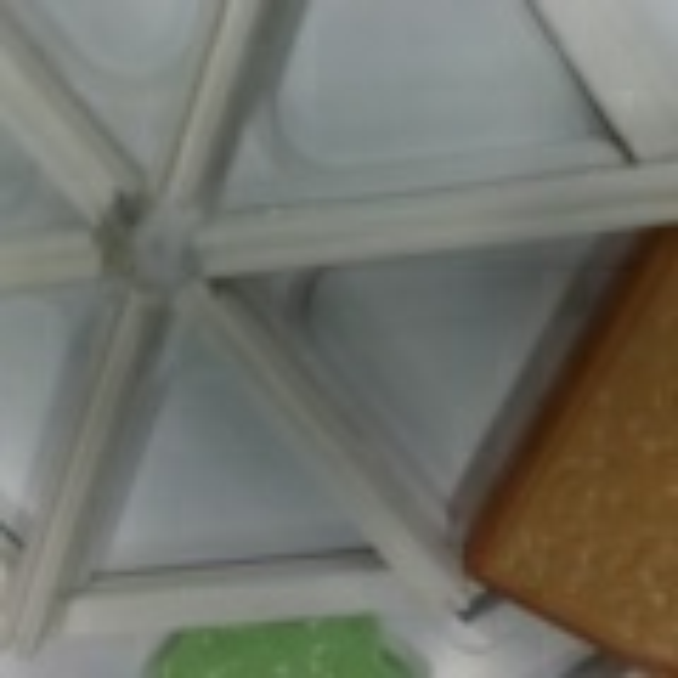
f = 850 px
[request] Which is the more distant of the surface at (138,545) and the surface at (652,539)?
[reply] surface at (138,545)
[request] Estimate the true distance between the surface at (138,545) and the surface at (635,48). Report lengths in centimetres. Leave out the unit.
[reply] 14.0
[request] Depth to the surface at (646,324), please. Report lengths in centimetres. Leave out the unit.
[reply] 15.2
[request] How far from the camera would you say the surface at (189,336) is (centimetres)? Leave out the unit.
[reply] 15.7
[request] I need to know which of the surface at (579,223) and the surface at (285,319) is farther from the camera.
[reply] surface at (285,319)
